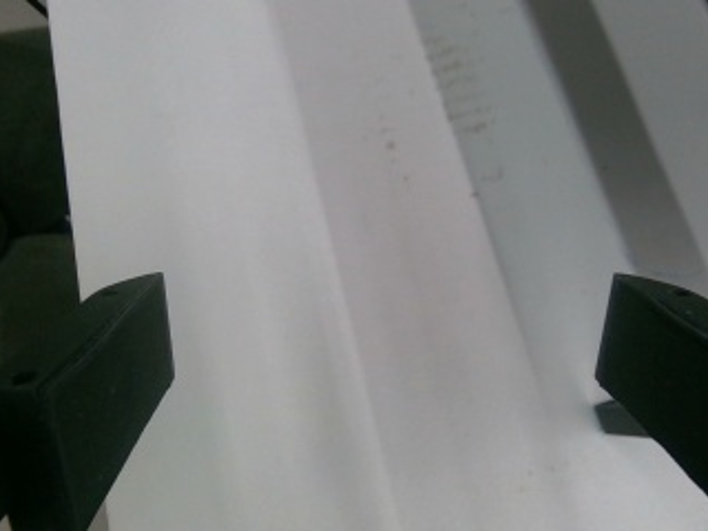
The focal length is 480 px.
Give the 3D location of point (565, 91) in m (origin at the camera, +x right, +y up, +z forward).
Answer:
(0.162, 0.133, 0.373)

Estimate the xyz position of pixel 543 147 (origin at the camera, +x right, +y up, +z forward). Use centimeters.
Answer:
(13.9, 8.7, 35.7)

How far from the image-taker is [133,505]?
10.24 inches

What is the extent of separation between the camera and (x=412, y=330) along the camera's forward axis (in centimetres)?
30.6

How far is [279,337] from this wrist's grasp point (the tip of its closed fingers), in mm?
190

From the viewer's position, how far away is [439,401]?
0.298 meters

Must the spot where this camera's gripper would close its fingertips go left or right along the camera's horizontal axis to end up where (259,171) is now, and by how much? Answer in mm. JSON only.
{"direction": "left", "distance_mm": 68}

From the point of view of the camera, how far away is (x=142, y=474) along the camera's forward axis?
0.263 m

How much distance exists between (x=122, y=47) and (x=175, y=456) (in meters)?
0.278

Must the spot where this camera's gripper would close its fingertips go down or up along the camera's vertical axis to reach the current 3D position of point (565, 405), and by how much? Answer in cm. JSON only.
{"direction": "down", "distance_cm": 8.3}

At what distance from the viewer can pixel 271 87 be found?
0.338 meters

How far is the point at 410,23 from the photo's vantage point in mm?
371

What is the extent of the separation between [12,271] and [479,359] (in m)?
0.484

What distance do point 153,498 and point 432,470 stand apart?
6.31 inches

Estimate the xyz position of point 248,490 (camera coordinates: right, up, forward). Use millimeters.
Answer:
(-60, -128, 271)

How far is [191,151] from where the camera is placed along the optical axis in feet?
1.040

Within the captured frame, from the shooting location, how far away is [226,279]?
0.297 m

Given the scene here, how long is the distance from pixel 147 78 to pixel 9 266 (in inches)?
12.15

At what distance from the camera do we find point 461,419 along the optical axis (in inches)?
11.70

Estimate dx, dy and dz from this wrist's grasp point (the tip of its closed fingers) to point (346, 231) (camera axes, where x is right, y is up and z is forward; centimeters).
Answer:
(-1.0, 2.9, 20.3)

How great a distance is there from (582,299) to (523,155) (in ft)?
0.361

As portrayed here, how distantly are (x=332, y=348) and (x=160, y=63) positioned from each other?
0.233m
